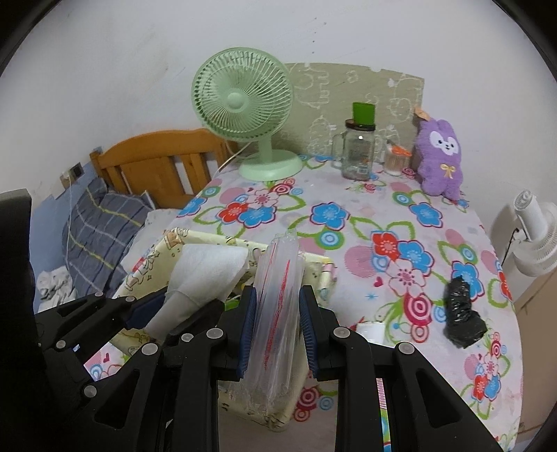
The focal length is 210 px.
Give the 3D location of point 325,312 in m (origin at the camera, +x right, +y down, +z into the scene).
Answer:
(0.022, 0.034, 0.093)

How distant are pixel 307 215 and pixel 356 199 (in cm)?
11.9

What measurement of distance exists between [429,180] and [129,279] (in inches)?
23.25

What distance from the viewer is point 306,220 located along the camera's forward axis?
382 millimetres

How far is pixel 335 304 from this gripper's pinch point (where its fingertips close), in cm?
15.6

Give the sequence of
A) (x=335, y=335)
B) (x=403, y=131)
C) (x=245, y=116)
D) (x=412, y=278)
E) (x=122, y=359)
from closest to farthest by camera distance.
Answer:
(x=335, y=335)
(x=122, y=359)
(x=412, y=278)
(x=245, y=116)
(x=403, y=131)

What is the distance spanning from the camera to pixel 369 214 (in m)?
0.38

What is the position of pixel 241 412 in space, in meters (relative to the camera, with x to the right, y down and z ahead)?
(-0.023, 0.111, 0.101)

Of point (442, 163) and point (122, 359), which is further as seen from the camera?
point (442, 163)

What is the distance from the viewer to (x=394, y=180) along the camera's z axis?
1.536ft

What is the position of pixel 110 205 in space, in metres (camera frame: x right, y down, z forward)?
(-0.769, -0.153, 0.768)

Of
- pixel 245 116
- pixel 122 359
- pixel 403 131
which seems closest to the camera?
pixel 122 359

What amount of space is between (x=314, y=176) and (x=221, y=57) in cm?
34.7

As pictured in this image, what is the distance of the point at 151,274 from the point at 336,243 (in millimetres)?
270

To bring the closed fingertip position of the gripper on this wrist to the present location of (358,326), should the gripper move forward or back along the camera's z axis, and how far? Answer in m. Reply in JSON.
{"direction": "forward", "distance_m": 0.086}

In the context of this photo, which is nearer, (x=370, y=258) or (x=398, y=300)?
(x=398, y=300)

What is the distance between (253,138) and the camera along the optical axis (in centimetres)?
42.3

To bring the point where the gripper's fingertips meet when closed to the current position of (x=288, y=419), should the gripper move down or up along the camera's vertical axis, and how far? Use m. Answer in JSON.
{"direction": "down", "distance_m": 0.079}

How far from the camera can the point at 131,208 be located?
0.77 m

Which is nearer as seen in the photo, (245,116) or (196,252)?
(196,252)

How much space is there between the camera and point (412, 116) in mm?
423

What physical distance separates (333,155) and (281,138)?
16.3 cm

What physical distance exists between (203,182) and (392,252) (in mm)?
684

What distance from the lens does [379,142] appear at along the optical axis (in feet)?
1.68

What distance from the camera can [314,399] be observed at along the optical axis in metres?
0.17

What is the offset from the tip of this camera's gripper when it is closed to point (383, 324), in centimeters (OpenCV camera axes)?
(12.0, 6.2, 8.0)

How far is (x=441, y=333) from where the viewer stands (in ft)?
0.65
